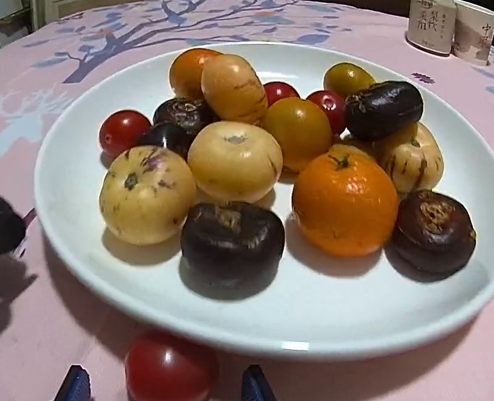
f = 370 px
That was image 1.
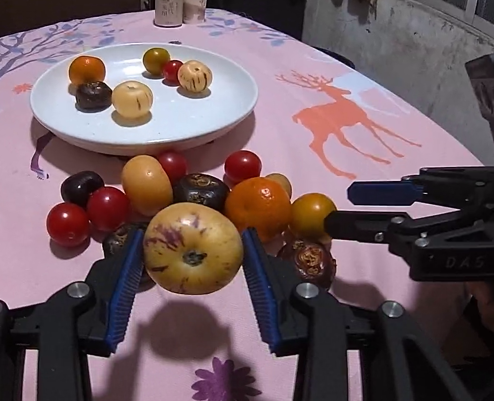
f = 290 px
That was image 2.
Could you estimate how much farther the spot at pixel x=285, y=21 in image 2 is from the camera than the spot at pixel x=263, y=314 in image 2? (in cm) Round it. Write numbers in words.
One hundred fifty-two centimetres

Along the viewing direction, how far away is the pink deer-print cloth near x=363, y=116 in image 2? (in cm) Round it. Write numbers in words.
Thirty-nine centimetres

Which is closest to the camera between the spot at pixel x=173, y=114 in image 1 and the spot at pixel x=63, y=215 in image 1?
The spot at pixel x=63, y=215 in image 1

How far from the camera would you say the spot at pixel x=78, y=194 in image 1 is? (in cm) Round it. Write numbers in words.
Seventeen centimetres

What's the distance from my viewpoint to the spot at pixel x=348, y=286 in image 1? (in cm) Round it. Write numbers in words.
Fifteen centimetres

